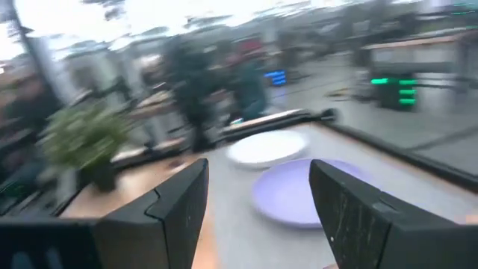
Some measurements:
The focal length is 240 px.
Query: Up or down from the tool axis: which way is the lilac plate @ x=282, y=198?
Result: down
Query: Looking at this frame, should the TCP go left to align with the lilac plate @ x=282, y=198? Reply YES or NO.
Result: NO
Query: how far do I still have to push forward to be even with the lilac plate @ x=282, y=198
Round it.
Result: 26 centimetres
